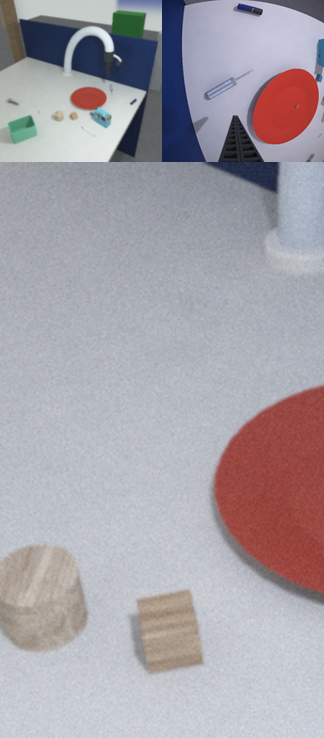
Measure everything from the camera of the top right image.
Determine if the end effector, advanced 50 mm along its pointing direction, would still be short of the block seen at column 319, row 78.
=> yes
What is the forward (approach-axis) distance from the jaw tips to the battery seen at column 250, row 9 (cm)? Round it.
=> The remaining forward travel before the fingers are even with the battery seen at column 250, row 9 is 9 cm.
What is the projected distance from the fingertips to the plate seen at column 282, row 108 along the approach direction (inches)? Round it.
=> The approach-axis offset between the TCP and the plate seen at column 282, row 108 is 4 in.
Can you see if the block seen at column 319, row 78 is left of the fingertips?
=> no
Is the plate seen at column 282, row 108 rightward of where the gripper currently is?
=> yes
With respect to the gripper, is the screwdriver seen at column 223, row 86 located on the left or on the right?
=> Compared with the jaws, the screwdriver seen at column 223, row 86 is off to the left.
